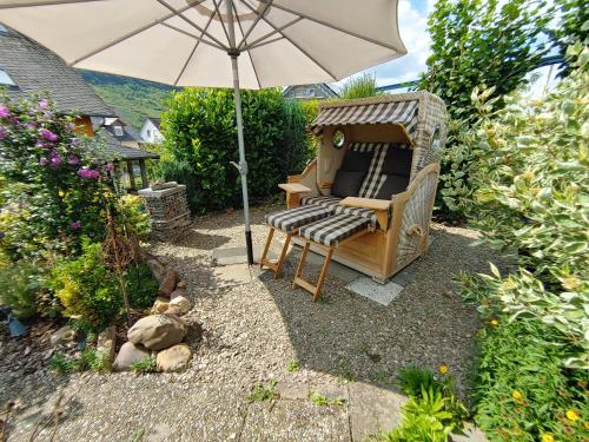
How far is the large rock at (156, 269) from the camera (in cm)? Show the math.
Edges: (147, 259), (162, 280)
Actual size ≈ 29.7 cm
Size in the image = √((162 - 147)² + (280 - 259)²) = 26 px
Focal length ≈ 250 px
Depth = focal length · actual size / size in the image = 250 · 29.7 / 26 = 285.6 cm
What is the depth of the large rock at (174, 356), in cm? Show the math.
Edges: (155, 357), (192, 357)
Actual size ≈ 27.4 cm
Size in the image = 192 - 155 = 37 px
Depth = focal length · actual size / size in the image = 250 · 27.4 / 37 = 185.1 cm
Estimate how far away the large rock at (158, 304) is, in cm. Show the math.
Edges: (151, 308), (168, 308)
Actual size ≈ 15.9 cm
Size in the image = 168 - 151 = 17 px
Depth = focal length · actual size / size in the image = 250 · 15.9 / 17 = 233.8 cm
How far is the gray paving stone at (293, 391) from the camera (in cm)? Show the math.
Edges: (278, 391), (309, 391)
Actual size ≈ 20.3 cm
Size in the image = 309 - 278 = 31 px
Depth = focal length · actual size / size in the image = 250 · 20.3 / 31 = 163.7 cm
